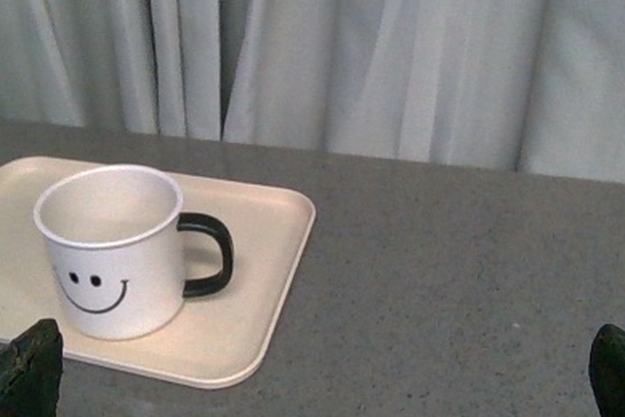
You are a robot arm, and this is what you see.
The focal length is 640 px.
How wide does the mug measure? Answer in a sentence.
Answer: The real-world width of the mug is close to 10.7 centimeters.
